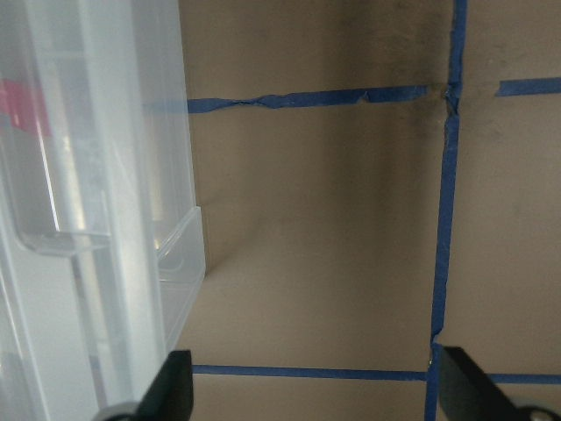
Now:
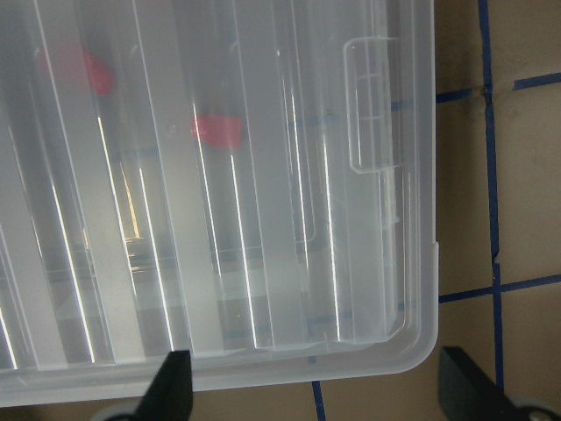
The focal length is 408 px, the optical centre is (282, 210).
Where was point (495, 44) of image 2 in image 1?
[476, 16]
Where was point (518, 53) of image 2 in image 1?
[513, 36]
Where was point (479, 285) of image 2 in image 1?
[407, 367]
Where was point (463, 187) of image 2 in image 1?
[397, 232]
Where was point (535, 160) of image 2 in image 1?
[516, 209]
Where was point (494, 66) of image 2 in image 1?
[470, 53]
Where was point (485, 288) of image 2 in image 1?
[416, 373]
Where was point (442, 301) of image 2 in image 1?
[353, 377]
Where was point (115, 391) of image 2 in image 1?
out of view
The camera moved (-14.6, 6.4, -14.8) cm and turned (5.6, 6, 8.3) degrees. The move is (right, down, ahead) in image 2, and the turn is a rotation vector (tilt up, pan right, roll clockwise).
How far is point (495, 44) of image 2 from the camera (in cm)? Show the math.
Match in image 1: (476, 16)
Lens distortion: small
Corrected for the turn = (476, 16) rotated by (-5.6, -6, -8.3) degrees = (395, 48)
Shift in x = 395 - 495 = -100 px
Pixels from centre = 395 - 282 = 113 px
Depth = (focal length × move right - pixels from centre × move ahead) / shift = (408 × (-14.6) - 113 × (-14.8)) / (-100) = (-5956.8 - (-1672.4)) / (-100) = -4284.4 / (-100) = 42.8 cm
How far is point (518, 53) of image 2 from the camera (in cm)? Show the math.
Match in image 1: (513, 36)
Lens distortion: small
Corrected for the turn = (513, 36) rotated by (-5.6, -6, -8.3) degrees = (430, 63)
Shift in x = 430 - 518 = -88 px
Pixels from centre = 430 - 282 = 148 px
Depth = (focal length × move right - pixels from centre × move ahead) / shift = (408 × (-14.6) - 148 × (-14.8)) / (-88) = (-5956.8 - (-2190.4)) / (-88) = -3766.4 / (-88) = 42.8 cm
